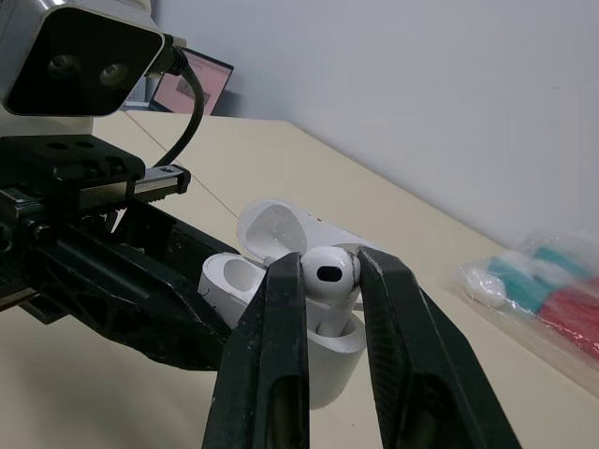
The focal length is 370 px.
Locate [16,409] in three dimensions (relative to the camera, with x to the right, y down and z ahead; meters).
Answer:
(-0.149, 0.096, 0.189)

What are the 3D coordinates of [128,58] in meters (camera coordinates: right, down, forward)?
(-0.056, -0.054, 0.117)

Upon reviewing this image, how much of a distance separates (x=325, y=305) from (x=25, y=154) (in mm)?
98

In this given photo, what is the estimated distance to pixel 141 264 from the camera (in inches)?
3.92

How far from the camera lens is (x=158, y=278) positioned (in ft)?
0.314

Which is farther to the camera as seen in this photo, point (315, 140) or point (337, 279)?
point (315, 140)

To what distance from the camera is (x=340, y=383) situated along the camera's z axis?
99 millimetres

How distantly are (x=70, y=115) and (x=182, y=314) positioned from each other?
3.23 inches

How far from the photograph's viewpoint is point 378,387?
0.072m

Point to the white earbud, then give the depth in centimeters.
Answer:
[328, 272], 9.3 centimeters

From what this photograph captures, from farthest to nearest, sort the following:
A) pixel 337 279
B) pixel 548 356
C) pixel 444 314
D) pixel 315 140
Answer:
1. pixel 315 140
2. pixel 548 356
3. pixel 337 279
4. pixel 444 314

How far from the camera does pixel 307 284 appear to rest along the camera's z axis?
9.2 centimetres

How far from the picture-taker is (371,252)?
0.094 metres

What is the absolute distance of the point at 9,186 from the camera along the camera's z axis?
0.104 m

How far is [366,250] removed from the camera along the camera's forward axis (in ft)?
0.315

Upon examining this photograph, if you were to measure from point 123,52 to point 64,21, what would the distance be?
0.074 ft

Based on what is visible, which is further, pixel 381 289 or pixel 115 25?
pixel 115 25

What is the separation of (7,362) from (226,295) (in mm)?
197
